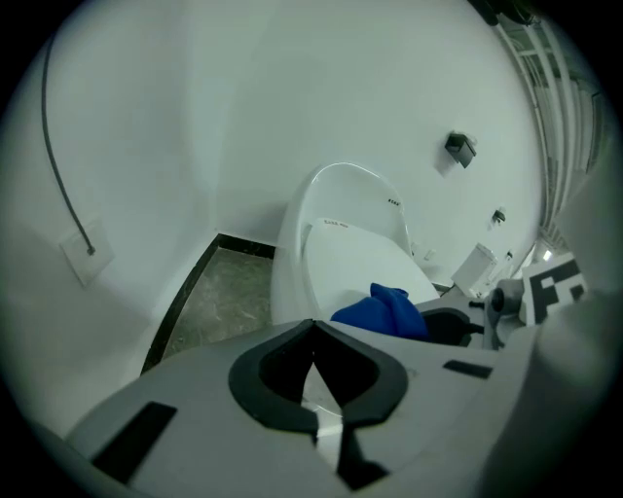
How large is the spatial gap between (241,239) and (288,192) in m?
0.370

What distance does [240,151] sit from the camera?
1.749ft

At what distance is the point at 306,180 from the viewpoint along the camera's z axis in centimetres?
37.5

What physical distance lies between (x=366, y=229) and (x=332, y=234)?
196 mm

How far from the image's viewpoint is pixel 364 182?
41.2cm

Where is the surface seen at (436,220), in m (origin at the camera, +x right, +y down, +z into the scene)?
(0.879, -0.201, 0.842)

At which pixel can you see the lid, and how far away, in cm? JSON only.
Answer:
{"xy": [356, 267], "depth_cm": 27.3}

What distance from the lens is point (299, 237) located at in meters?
0.301

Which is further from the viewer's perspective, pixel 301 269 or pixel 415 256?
pixel 415 256

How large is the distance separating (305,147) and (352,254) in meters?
0.532

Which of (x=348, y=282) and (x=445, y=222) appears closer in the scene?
(x=348, y=282)

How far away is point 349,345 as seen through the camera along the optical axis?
2.67 inches

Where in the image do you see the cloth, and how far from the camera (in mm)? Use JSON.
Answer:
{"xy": [381, 312], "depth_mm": 118}

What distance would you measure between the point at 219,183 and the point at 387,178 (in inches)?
32.78

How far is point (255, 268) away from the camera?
759mm

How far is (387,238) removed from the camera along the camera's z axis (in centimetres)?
45.8

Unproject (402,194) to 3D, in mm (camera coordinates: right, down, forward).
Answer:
(510, -308, 721)

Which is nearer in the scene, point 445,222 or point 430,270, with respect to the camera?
point 445,222

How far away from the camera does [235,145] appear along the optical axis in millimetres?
514
